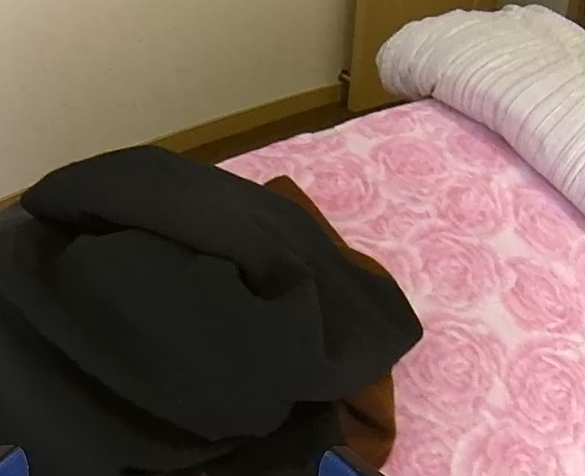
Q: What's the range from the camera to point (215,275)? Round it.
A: Around 0.41 m.
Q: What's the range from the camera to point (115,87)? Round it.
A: Around 1.47 m.
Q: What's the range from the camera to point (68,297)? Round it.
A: Around 0.39 m.
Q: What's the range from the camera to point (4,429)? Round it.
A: Around 0.34 m.
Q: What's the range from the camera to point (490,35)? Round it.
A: Around 0.92 m.
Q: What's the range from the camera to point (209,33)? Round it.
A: Around 1.57 m.
